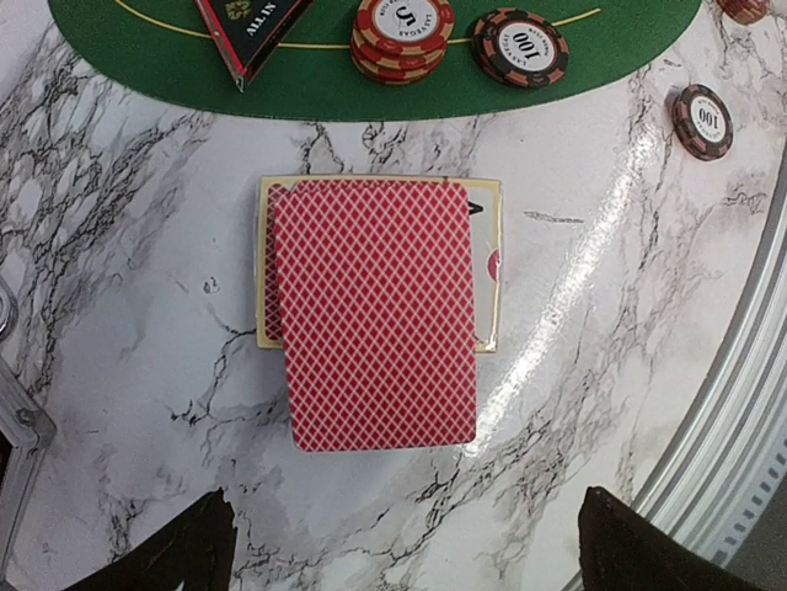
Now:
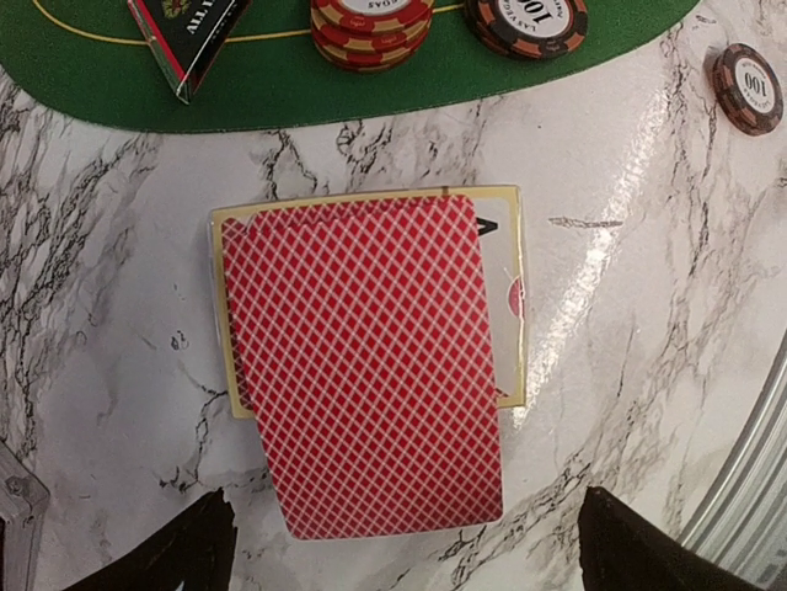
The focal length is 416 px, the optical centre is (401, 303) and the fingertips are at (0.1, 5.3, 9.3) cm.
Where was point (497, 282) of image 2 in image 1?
[480, 251]
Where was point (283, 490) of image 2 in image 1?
[297, 403]
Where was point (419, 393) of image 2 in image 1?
[410, 333]
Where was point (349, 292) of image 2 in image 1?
[365, 251]
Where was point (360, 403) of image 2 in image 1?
[364, 337]
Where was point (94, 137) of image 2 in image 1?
[152, 108]
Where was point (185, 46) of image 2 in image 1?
[244, 44]
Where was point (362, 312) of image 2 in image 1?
[373, 267]
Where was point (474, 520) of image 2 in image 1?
[452, 440]
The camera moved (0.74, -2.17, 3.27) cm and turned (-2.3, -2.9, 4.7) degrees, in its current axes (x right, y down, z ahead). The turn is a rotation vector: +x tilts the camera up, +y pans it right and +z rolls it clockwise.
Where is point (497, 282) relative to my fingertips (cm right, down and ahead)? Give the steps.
In image 1: (480, 251)
Lens distortion: small
Without the rotation = (480, 251) rotated by (2.3, 2.9, -4.7) degrees = (497, 226)
Disparity in y = 226 - 282 = -56 px
Pixels from centre = 226 - 303 = -77 px
Depth = (focal length * move down - pixels from centre * move ahead) / disparity = (416 * (-2.17) - (-77) * 3.27) / (-56) = (-902.72 - (-251.79)) / (-56) = -650.93 / (-56) = 11.6 cm
Right of the camera = (x - centre x) * depth / focal length = (497 - 401) * 11.6 / 416 = 2.7 cm
Down from the camera = (y - centre y) * depth / focal length = (282 - 303) * 11.6 / 416 = -0.6 cm
Offset = (right, down, depth) - fingertips = (2.7, -0.6, 11.6) - (0.1, 5.3, 9.3) = (2.6, -5.9, 2.3) cm
Between the fingers? no
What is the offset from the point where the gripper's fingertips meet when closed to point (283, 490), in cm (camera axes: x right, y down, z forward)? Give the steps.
In image 1: (297, 403)
Lens distortion: too large to triangulate
Estimated depth ≈ 10.5 cm
Right of the camera ≈ -3.3 cm
Down from the camera ≈ 5.2 cm
Offset = (right, down, depth) - fingertips = (-3.3, 5.2, 10.5) - (0.1, 5.3, 9.3) = (-3.4, -0.1, 1.2) cm
Between the fingers? maybe
